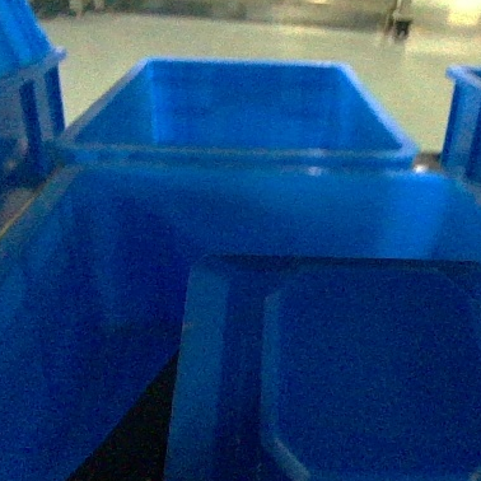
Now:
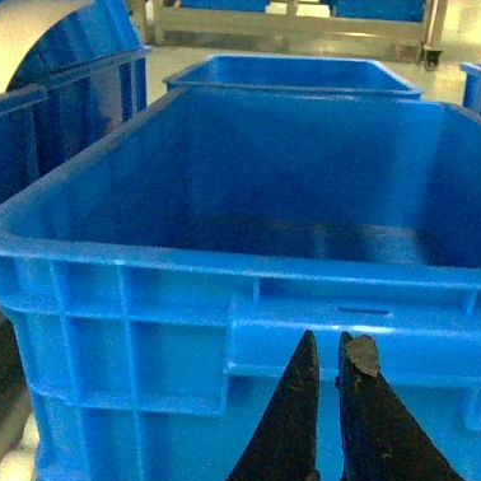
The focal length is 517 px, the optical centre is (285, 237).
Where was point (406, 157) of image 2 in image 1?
[393, 246]
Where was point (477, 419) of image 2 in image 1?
out of view
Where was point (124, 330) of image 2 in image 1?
out of view
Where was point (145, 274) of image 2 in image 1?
out of view
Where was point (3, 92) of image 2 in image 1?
out of view
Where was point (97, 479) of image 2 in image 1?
out of view
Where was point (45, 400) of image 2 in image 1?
out of view
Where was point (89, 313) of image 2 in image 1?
out of view
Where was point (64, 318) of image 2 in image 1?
out of view
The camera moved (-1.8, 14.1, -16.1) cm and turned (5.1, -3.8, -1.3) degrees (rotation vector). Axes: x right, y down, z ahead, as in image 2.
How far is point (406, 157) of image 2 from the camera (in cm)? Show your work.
Same point in image 1: (393, 246)
Lens distortion: small
Corrected for the turn = (393, 246) rotated by (-5.1, 3.8, 1.3) degrees = (429, 296)
Disparity in y = 296 - 157 = 139 px
Pixels from centre = 296 - 237 = 59 px
Depth = (focal length * move down - pixels from centre * move ahead) / disparity = (517 * 14.1 - 59 * (-16.1)) / 139 = (7289.7 - (-949.9)) / 139 = 8239.6 / 139 = 59.3 cm
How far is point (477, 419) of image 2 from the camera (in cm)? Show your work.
Same point in image 1: out of view, so can't triangulate
Depth by eye: about 22.6 cm
